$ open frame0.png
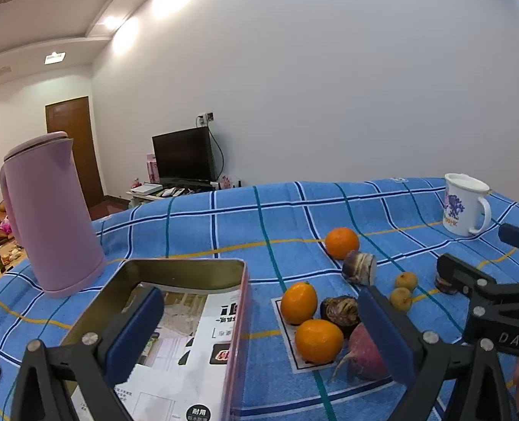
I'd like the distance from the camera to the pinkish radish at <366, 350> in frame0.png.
0.126 m
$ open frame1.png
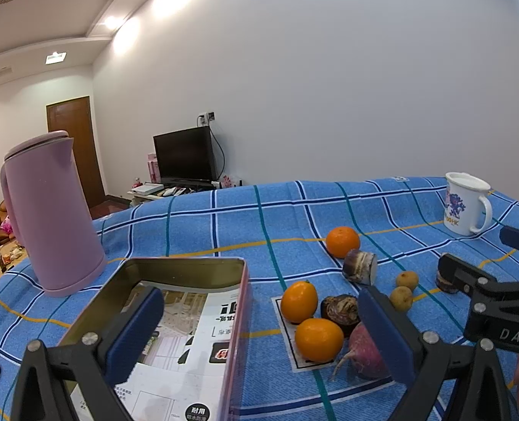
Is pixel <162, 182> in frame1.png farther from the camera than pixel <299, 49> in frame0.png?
yep
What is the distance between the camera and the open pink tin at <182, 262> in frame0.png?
0.240 m
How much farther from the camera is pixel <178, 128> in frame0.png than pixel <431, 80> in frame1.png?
1.167 m
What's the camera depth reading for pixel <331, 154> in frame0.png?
1.346 m
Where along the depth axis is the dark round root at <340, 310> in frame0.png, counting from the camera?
0.182 m
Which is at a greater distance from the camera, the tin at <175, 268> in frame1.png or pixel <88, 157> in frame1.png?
pixel <88, 157> in frame1.png
